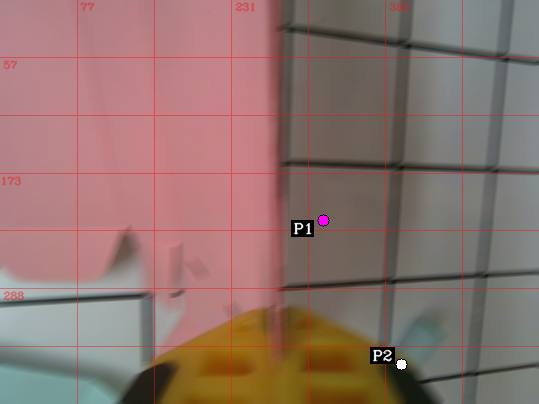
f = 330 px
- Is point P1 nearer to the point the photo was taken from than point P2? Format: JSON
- {"result": false}
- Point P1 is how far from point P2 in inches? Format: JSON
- {"result_in": 8.2}
